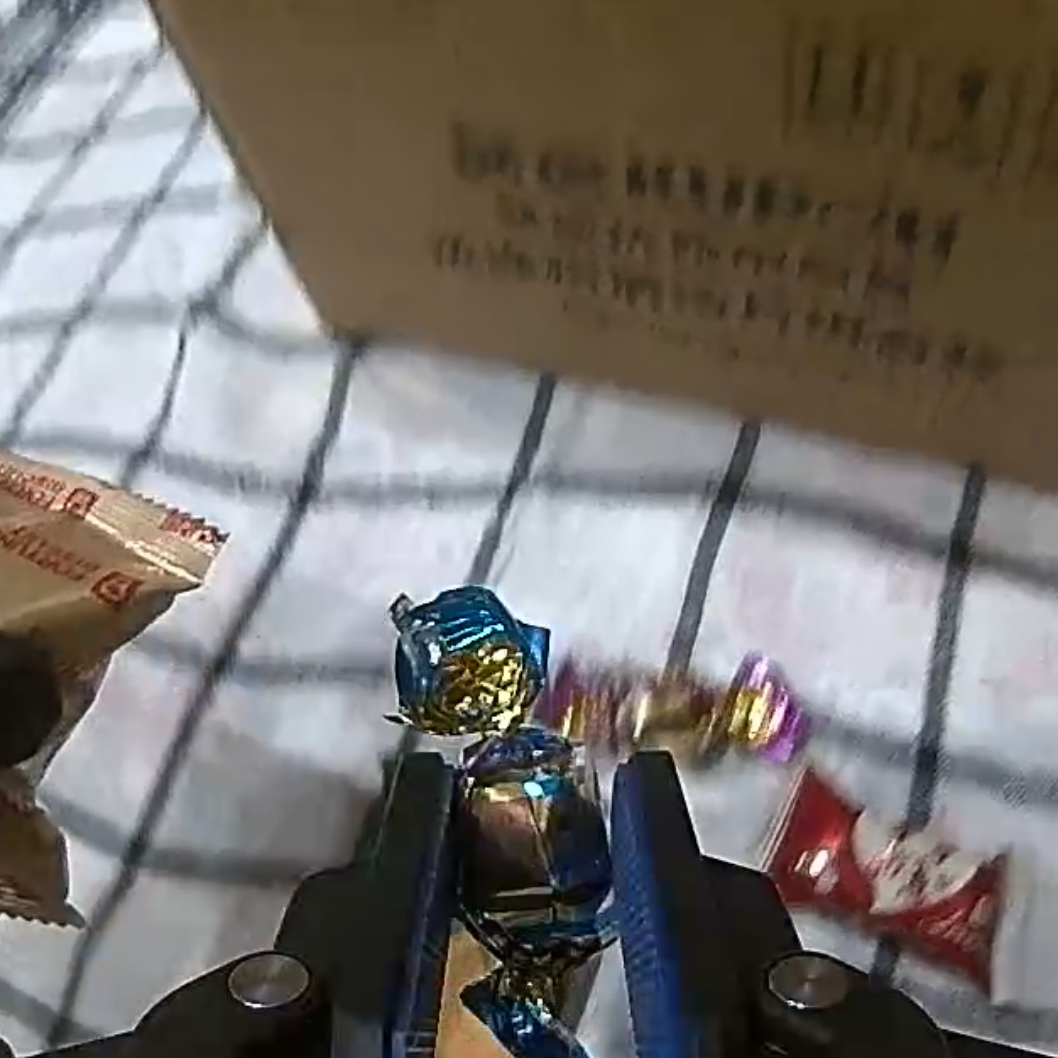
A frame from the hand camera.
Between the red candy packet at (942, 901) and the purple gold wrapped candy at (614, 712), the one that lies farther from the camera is the purple gold wrapped candy.
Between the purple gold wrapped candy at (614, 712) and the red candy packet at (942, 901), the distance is 3.2 inches.
